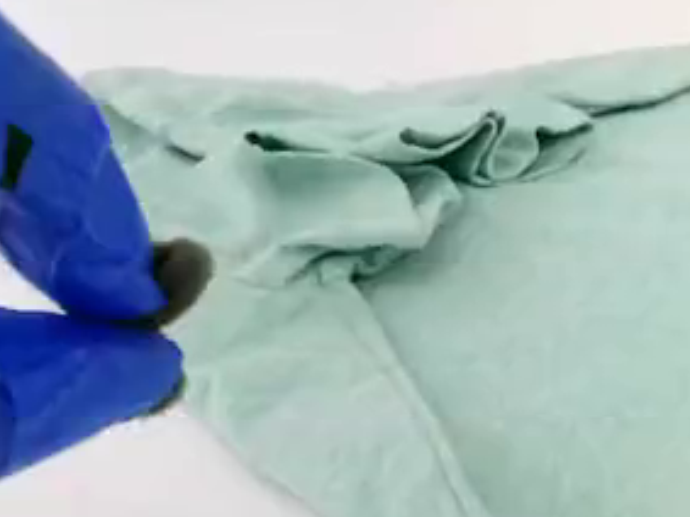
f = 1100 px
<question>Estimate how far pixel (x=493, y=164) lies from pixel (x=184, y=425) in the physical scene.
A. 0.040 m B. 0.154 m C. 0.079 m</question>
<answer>B. 0.154 m</answer>
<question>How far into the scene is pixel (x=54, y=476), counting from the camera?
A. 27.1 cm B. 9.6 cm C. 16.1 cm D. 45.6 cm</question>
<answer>A. 27.1 cm</answer>
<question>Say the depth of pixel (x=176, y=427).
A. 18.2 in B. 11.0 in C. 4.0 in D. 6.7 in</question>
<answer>B. 11.0 in</answer>
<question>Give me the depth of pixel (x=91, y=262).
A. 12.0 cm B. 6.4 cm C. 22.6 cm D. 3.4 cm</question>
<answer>A. 12.0 cm</answer>
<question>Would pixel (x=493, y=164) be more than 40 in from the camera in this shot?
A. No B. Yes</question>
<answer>A. No</answer>
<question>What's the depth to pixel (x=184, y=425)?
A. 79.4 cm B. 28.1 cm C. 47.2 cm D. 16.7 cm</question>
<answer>B. 28.1 cm</answer>
